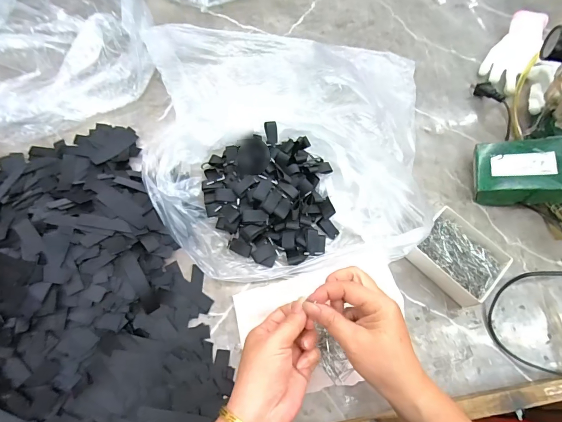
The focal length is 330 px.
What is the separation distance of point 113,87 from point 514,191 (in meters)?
0.60

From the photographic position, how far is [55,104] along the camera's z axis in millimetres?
478

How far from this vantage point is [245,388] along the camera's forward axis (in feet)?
0.88

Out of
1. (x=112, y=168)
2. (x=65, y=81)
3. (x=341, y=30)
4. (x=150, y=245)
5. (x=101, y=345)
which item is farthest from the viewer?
(x=341, y=30)

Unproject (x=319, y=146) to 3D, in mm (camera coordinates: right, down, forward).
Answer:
(56, -92, 470)

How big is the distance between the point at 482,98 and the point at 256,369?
22.25 inches

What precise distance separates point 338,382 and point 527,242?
1.065 ft

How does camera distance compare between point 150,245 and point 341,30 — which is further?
point 341,30

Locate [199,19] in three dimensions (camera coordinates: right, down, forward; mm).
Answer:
(-149, -349, 596)

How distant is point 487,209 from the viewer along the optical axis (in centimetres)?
47.5

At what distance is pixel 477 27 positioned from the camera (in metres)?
0.61

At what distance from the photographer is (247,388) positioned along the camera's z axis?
10.47 inches

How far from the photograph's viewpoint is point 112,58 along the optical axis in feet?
1.78

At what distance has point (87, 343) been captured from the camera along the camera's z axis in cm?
33.6

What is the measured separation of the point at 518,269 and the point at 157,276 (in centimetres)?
46.9

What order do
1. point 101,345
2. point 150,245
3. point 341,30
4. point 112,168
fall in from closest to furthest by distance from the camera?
point 101,345
point 150,245
point 112,168
point 341,30

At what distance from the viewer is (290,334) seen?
0.30 m

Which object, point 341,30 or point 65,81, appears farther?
point 341,30

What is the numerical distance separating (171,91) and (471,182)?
1.501 feet

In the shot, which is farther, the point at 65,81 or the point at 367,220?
the point at 65,81

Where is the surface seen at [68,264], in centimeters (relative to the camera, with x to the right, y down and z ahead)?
(-22.1, 5.5, 34.0)

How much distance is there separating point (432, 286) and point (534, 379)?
150 millimetres

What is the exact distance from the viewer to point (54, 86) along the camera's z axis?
0.49 metres
